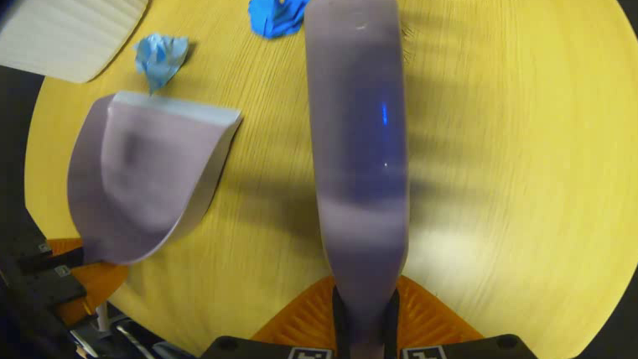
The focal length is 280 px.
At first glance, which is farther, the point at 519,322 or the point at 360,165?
the point at 519,322

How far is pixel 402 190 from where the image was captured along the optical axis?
0.091 m

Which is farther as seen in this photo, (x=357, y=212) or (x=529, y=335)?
(x=529, y=335)

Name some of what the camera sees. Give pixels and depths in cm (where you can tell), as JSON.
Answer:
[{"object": "bin", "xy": [65, 24]}, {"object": "yellow desktop", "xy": [523, 137]}, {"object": "small broom", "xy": [356, 137], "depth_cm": 8.4}, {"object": "dark blue scrap", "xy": [277, 11]}, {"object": "dustpan", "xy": [142, 174], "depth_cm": 21.0}]

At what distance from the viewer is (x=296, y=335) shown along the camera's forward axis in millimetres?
86

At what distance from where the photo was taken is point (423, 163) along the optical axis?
160mm

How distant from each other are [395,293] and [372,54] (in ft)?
0.353

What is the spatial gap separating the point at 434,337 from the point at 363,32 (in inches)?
4.71

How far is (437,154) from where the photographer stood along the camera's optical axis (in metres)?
0.158

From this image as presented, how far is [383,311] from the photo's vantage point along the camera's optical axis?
0.103m

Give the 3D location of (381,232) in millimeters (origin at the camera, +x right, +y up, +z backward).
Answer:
(21, -21, -91)

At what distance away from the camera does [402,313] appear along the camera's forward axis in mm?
96

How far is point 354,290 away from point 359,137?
67mm

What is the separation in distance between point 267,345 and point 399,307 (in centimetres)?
5.8

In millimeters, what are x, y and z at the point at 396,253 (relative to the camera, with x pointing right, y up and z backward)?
(28, -31, -95)

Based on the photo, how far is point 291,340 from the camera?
0.271ft

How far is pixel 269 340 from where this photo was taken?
0.271 feet
